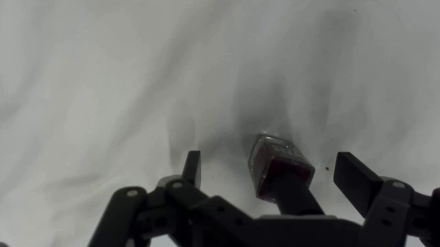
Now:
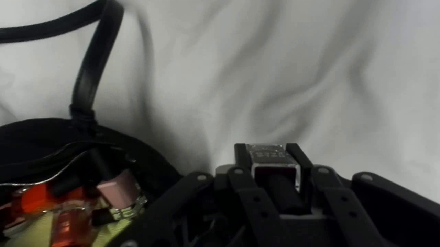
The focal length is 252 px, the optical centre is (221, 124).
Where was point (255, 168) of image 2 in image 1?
on the gripper
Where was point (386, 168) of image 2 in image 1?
out of view
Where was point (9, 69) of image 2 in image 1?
out of view
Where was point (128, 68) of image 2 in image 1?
out of view
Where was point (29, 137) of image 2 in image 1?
out of view
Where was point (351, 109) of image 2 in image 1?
hidden
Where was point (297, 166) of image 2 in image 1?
on the gripper
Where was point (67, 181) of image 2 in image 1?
out of view
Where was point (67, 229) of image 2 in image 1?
out of view
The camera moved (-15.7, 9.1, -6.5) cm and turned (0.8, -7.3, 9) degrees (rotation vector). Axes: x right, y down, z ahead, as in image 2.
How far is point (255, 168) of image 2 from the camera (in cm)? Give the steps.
Match in image 1: it moves with the camera, so can't triangulate
Estimated depth: about 13.7 cm
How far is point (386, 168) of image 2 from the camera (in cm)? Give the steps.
Match in image 1: out of view, so can't triangulate
Estimated depth: about 27.7 cm
